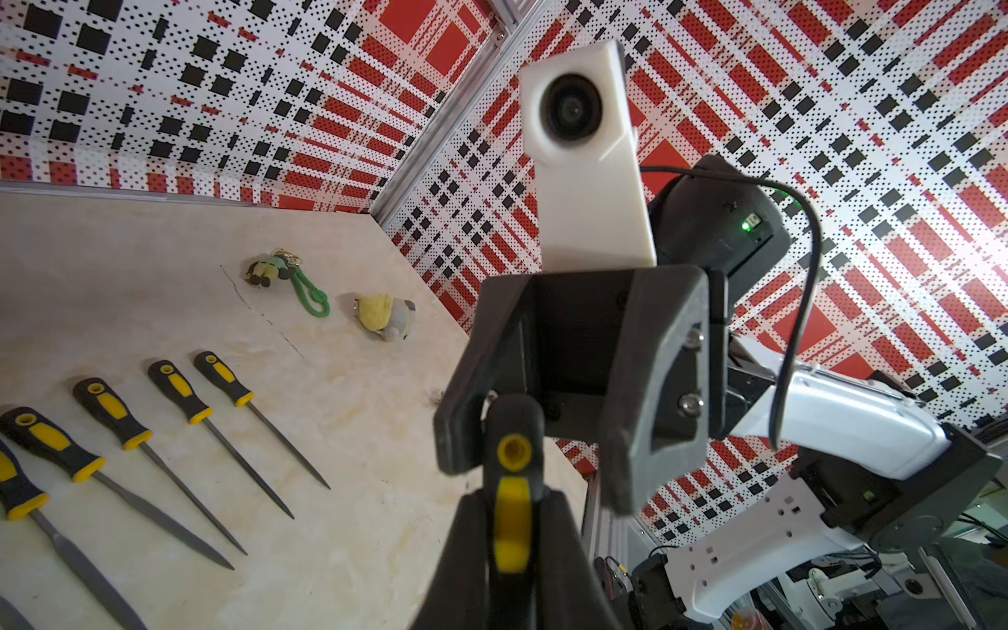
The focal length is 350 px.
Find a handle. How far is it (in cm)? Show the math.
Pixel: (163, 370)
Endpoints: (154, 362), (202, 419)
Apparent size = √((202 - 154)² + (419 - 362)²) = 75 px
Real size ≈ 6.2 cm
Depth = focal length · real size / apparent size = 350 · 6.2 / 75 = 28.9 cm
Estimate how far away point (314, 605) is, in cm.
29.3
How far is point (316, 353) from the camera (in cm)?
45.1
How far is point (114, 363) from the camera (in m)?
0.299
